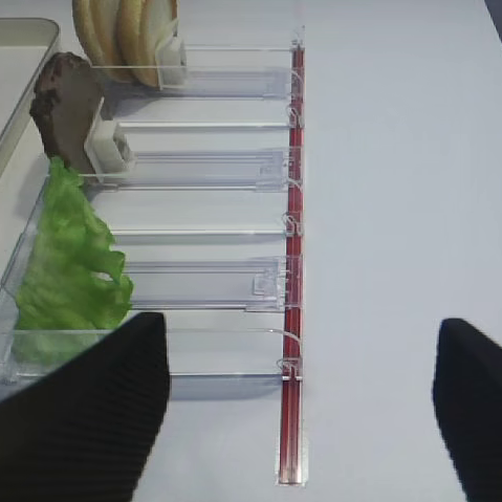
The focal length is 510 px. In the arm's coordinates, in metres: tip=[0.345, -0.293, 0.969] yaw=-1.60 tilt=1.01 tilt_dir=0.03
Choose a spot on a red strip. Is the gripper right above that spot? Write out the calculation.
Red strip: pixel (293, 315)
Where the gripper would land: (335, 485)
Error right in the picture: about -0.024 m
Error up in the picture: about 0.096 m
Picture right, in the arm's axes = (cos(yaw), sin(yaw)) = (cos(-1.60), sin(-1.60)) = (-0.029, -1.000)
Picture up, in the arm's axes = (-sin(yaw), cos(yaw)) = (1.000, -0.029)
Move = error right * picture right + error up * picture up = -0.024 * (-0.029, -1.000) + 0.096 * (1.000, -0.029) = (0.097, 0.021) m
New position = tip + move = (0.345, -0.293) + (0.097, 0.021) = (0.442, -0.272) m
Distance to move = sqrt(0.097^2 + 0.021^2) = 0.099 m
Lined up (within 0.02 m)? 0.099 >= 0.02, so no
